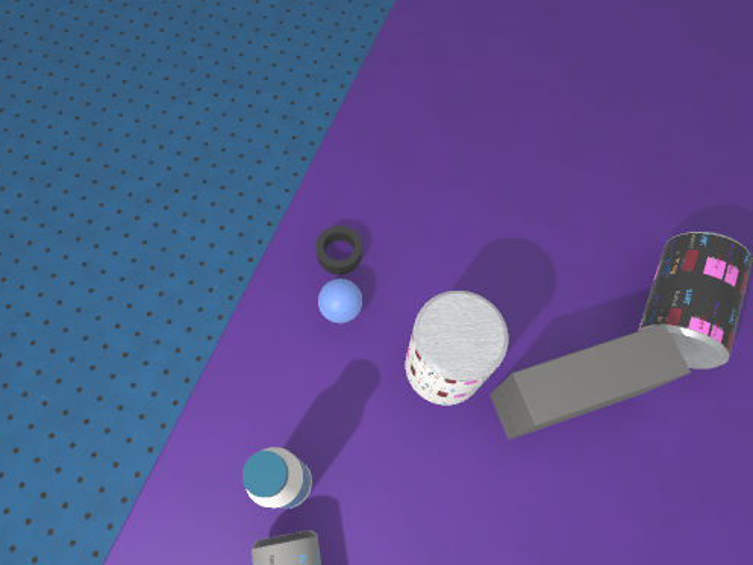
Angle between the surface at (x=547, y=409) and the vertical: 90°
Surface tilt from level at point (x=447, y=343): 0°
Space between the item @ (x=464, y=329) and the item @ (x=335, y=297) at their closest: 6 cm
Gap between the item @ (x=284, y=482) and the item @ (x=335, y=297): 13 cm
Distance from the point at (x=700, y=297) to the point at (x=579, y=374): 14 cm
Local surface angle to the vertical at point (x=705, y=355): 0°
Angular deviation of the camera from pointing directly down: 23°
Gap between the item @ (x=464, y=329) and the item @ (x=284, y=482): 12 cm
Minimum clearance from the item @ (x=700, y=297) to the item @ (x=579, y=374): 1 cm
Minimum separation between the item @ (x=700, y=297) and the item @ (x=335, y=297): 26 cm
